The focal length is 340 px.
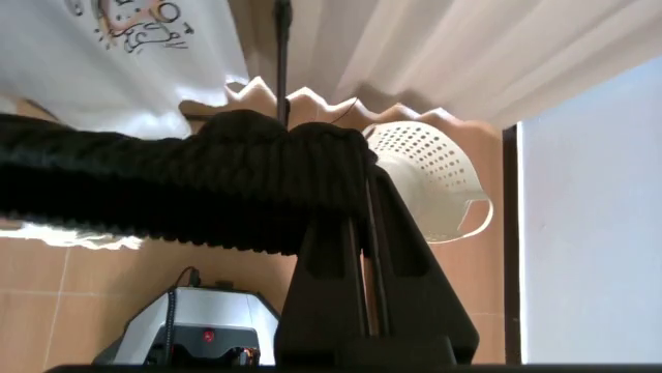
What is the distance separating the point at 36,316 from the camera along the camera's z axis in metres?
1.104

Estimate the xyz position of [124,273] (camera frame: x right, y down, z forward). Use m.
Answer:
(-0.716, 0.301, 1.170)

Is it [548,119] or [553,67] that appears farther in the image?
[548,119]

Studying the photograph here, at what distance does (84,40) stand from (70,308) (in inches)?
39.55

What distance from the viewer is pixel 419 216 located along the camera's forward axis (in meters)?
1.294

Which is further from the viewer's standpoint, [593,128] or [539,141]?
[539,141]

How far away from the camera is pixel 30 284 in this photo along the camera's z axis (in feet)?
3.667

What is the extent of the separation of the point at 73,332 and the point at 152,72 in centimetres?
94.6

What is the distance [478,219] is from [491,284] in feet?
1.385

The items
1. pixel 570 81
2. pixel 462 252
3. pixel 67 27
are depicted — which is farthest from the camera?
pixel 462 252

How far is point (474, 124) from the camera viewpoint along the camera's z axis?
1.489 meters

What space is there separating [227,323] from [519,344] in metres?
1.083

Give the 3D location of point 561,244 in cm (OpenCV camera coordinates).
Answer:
(79.7, 19.6, 114.5)

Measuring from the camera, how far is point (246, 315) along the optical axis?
98.2cm

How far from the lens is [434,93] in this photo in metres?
1.264

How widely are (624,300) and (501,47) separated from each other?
2.553ft

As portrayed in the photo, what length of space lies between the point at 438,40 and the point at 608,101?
0.591 m

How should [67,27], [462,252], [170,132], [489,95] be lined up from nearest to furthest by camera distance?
[67,27], [170,132], [489,95], [462,252]

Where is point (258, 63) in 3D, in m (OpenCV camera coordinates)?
(-0.243, -0.423, 1.155)

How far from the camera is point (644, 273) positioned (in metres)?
0.875

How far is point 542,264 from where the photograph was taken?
1.219 m

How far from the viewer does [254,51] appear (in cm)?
105.8
